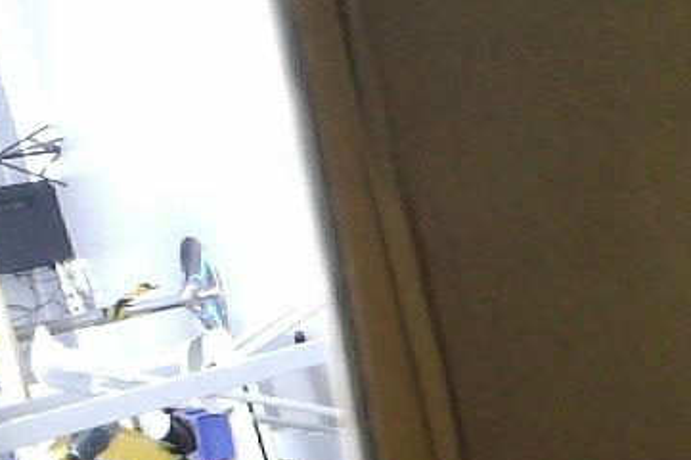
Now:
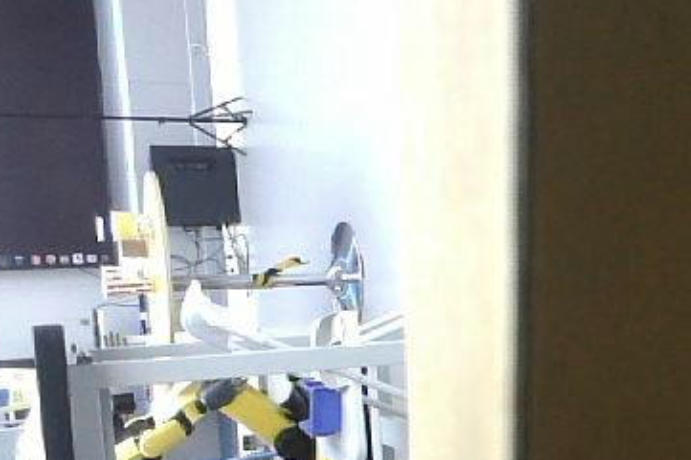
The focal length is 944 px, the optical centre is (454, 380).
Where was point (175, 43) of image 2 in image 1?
out of view
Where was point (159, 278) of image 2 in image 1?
[0, 332]
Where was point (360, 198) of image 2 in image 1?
[201, 210]
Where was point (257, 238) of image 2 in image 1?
[97, 270]
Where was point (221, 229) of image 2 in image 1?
[55, 267]
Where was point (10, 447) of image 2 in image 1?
out of view
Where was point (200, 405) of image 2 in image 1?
[73, 458]
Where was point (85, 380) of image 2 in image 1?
out of view
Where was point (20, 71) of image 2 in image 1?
out of view
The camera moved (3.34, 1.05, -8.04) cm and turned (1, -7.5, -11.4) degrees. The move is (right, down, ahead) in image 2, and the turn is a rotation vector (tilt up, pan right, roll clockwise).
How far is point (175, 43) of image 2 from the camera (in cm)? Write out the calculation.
In image 1: out of view, so can't triangulate
Depth ≈ 545.0 cm
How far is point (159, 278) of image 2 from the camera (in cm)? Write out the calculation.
In image 1: (0, 332)
Lens distortion: small
Without the rotation = (0, 332) rotated by (-1, 7.5, 11.4) degrees = (159, 278)
Parallax in x = 159 − 159 = 0 px, too small to triangulate
Depth ≈ 386.8 cm
